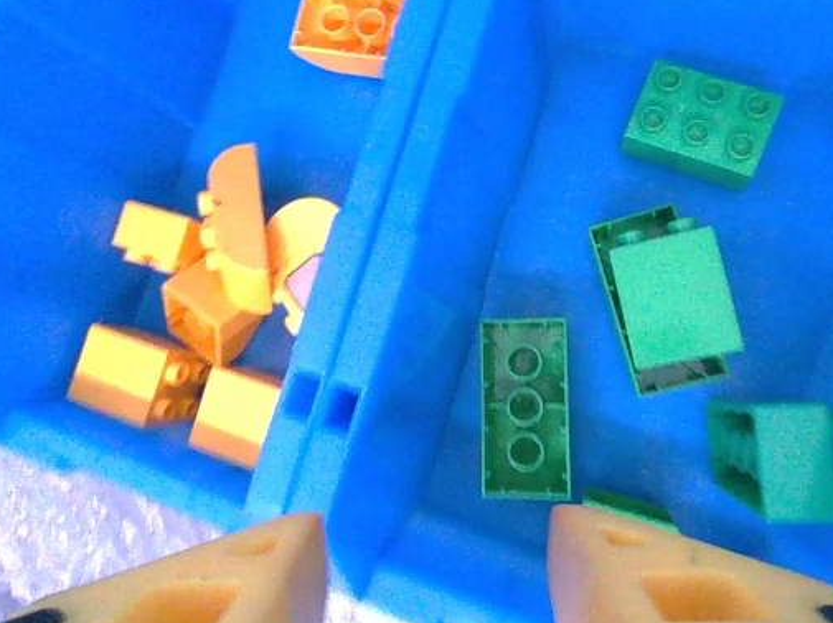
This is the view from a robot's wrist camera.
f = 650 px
Tell me the distance between the camera and the green brick at column 703, row 124.
A: 0.232 meters B: 0.148 meters
A
The green brick at column 703, row 124 width?
A: 0.068 meters B: 0.048 meters
B
what is distance of the yellow lego at column 343, row 25 to the camera
A: 0.267 meters B: 0.428 meters
A
